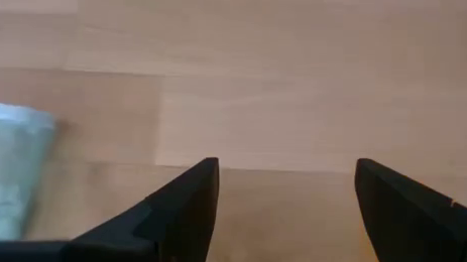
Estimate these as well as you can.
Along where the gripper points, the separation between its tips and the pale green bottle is 3 centimetres.
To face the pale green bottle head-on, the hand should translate 13 centimetres left and 2 centimetres down.
